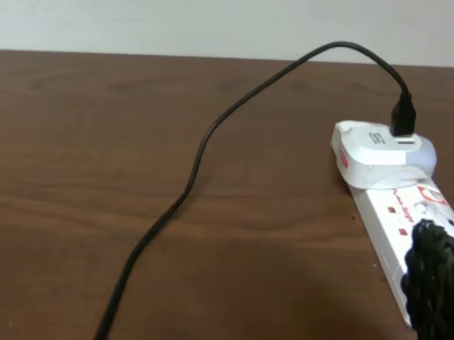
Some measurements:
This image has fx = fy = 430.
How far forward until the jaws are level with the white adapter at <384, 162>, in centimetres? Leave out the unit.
21.1

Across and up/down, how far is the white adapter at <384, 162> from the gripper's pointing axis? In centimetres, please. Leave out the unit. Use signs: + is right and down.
(14.9, 9.0)

